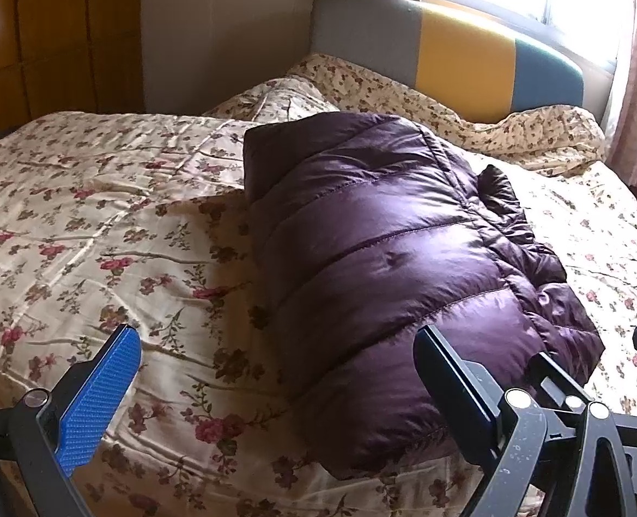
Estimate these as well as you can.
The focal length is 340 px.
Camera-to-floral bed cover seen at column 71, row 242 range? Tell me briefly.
0.286 m, roughly.
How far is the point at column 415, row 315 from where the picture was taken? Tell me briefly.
That's 0.165 m.
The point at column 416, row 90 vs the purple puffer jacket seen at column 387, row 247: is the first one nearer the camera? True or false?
false
